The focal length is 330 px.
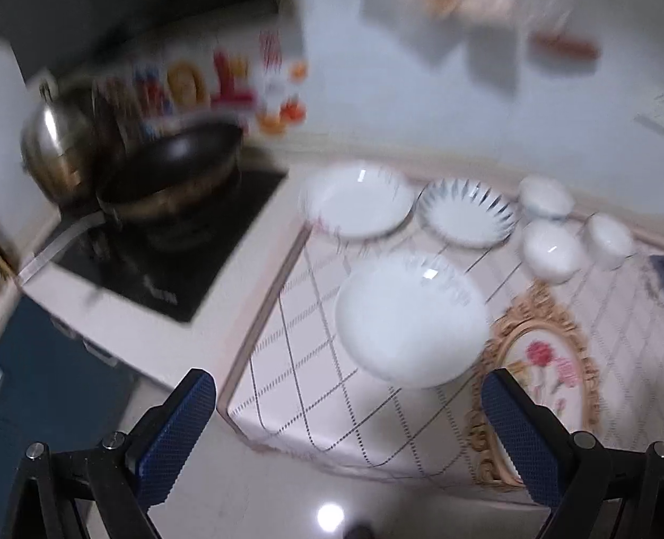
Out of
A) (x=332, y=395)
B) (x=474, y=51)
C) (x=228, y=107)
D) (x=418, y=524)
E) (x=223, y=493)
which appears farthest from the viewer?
(x=223, y=493)

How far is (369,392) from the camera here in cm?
37.5

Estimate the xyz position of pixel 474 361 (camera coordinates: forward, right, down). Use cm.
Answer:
(38.3, 18.6, 12.1)

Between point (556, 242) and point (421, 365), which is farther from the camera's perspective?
point (556, 242)

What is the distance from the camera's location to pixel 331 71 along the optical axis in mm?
570

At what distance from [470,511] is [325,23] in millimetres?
1405

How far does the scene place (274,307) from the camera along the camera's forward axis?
0.474 m

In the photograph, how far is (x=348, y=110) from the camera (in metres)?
0.634

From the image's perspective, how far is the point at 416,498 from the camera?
33.81 inches

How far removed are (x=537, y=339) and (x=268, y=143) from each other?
27.94 inches

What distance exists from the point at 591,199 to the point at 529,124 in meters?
0.237

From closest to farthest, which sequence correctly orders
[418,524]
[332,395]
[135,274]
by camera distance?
1. [332,395]
2. [135,274]
3. [418,524]

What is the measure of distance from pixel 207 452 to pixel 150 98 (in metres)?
1.211

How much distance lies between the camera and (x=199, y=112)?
0.734 meters

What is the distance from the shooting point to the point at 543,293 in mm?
432

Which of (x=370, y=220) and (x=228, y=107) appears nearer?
(x=370, y=220)

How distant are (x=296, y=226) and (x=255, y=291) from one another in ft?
0.505

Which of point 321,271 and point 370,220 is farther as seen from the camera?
point 370,220

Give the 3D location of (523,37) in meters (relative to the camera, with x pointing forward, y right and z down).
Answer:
(0.385, 0.329, -0.412)

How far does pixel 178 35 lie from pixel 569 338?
0.927m

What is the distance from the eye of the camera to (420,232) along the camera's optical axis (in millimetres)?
547

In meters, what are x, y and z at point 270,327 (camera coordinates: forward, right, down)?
(0.451, -0.088, 0.082)

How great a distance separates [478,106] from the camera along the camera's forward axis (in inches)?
20.75
